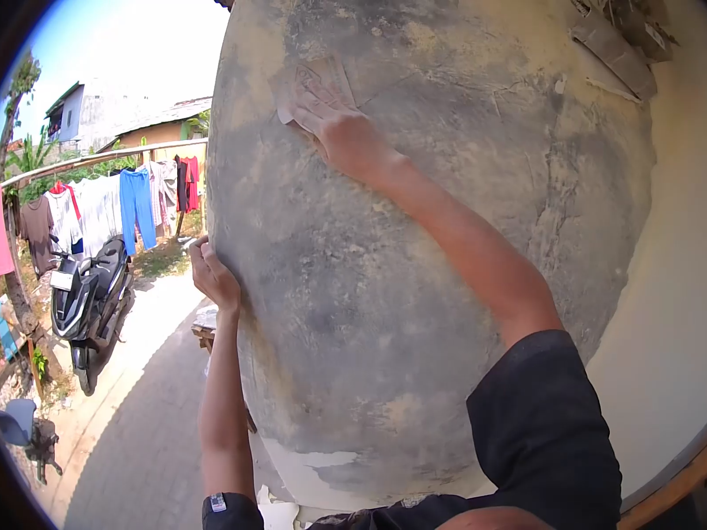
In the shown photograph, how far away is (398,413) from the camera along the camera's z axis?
1.750ft

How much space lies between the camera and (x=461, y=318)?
1.344 feet

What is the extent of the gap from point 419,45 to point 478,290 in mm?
317

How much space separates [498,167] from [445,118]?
0.100m

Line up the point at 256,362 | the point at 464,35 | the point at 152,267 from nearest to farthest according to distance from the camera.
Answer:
the point at 464,35 → the point at 256,362 → the point at 152,267

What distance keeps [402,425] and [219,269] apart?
51.7 centimetres

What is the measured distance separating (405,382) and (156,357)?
92.23 inches

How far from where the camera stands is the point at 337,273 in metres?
0.400

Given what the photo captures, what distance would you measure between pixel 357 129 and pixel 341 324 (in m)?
0.293

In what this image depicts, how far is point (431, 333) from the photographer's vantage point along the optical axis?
426mm

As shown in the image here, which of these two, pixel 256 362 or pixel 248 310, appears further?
pixel 256 362

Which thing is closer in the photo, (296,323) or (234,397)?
(234,397)

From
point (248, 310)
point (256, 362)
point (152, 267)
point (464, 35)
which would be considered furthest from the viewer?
point (152, 267)

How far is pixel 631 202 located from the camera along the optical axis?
295 mm

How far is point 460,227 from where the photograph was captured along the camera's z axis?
25.6cm

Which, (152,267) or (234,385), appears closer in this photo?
(234,385)

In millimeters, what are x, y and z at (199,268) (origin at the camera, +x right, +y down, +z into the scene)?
(-234, 5, 362)

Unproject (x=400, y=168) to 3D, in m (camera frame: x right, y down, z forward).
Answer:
(0.049, -0.105, 0.278)

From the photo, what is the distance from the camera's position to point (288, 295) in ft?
1.377

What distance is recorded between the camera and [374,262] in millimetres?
389

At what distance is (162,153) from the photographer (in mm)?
2366

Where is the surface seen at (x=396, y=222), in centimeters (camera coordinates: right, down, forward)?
(5.8, -5.7, 36.2)

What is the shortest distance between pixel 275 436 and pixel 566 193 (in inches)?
34.36
